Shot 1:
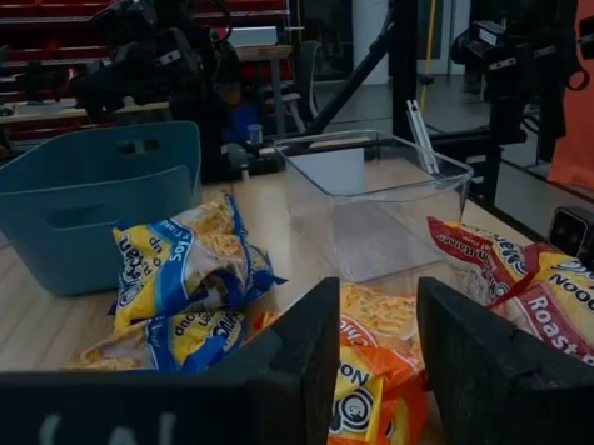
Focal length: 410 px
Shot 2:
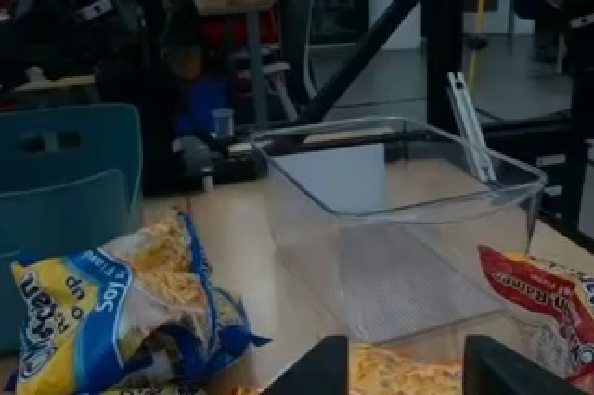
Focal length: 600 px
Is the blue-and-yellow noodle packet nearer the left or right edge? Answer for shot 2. Left
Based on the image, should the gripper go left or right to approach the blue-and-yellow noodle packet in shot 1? Left
